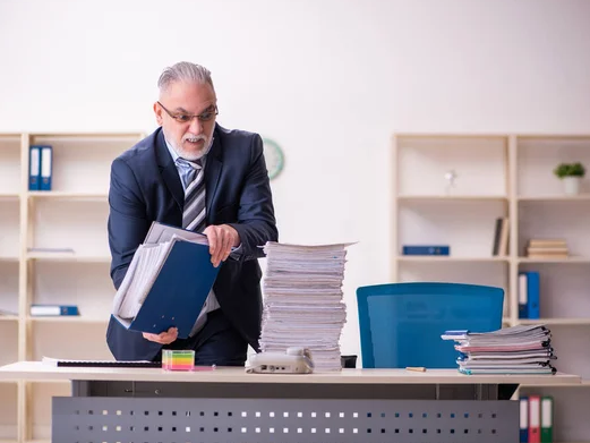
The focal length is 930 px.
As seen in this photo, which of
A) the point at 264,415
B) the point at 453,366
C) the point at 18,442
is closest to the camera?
the point at 264,415

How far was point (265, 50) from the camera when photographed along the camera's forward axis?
6043 mm

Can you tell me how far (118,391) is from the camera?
2.37 meters

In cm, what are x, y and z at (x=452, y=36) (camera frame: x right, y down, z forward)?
(103, -121, 610)

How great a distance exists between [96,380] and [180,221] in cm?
58

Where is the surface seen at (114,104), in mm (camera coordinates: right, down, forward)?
(-1177, -763, 6044)

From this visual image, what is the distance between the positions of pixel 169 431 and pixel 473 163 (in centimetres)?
420

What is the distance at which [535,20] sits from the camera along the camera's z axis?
614cm

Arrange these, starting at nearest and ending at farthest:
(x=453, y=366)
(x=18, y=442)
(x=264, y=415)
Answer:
(x=264, y=415), (x=453, y=366), (x=18, y=442)

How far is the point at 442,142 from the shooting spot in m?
6.06

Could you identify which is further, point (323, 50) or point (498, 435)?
point (323, 50)

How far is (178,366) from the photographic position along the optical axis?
7.52ft

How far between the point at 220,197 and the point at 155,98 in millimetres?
3462

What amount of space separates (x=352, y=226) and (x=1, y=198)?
7.55ft

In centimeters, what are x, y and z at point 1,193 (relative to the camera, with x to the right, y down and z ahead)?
(-183, -18, 575)

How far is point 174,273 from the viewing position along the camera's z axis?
7.38 ft

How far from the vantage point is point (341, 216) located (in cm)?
599

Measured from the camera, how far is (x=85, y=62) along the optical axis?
608 centimetres

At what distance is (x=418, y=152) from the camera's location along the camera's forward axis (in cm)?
606

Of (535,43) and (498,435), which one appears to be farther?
(535,43)

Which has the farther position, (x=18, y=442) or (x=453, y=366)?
(x=18, y=442)

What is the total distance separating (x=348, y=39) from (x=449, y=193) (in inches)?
47.3

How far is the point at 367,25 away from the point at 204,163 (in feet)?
11.9
